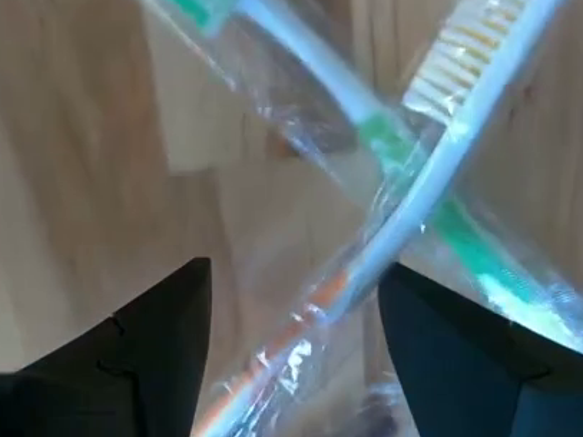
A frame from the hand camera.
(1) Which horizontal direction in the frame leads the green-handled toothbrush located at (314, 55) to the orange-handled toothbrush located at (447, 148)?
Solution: right
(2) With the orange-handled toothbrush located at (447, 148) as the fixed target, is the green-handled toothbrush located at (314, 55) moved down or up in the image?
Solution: down
